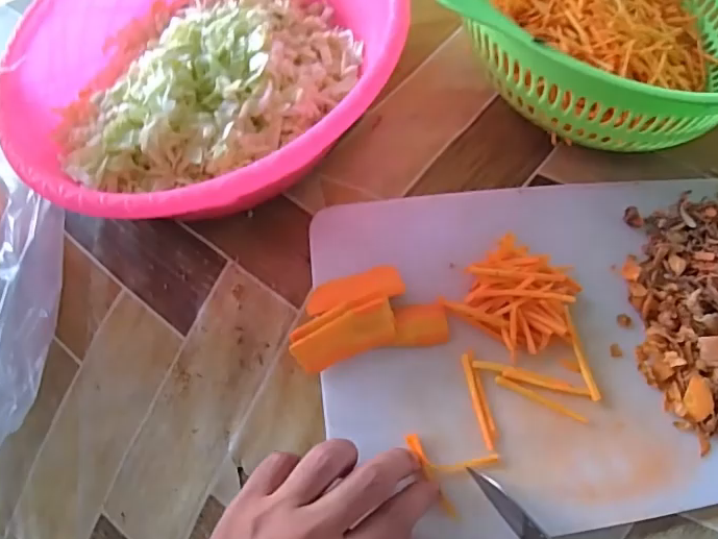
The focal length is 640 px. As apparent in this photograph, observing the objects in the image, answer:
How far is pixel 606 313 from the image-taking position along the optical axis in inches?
13.54

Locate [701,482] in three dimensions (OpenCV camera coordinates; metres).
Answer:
(0.189, 0.115, 0.305)

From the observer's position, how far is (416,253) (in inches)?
14.34

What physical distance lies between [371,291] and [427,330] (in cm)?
3.7

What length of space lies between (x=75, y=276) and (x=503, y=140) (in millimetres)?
286

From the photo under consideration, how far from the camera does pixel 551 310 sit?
0.336 metres

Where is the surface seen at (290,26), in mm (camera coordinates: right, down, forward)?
(-47, -160, 399)

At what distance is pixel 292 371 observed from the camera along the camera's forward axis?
35.5 centimetres

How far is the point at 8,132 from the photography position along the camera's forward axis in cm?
32.6

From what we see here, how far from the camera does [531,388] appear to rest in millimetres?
332

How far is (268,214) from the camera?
391 mm

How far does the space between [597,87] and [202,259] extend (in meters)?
0.241

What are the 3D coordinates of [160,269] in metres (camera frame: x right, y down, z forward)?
(-0.122, -0.002, 0.381)

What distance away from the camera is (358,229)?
374 millimetres

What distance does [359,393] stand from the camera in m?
0.338

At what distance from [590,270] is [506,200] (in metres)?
0.064

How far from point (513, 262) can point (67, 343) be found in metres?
0.272

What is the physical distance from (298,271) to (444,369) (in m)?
0.101
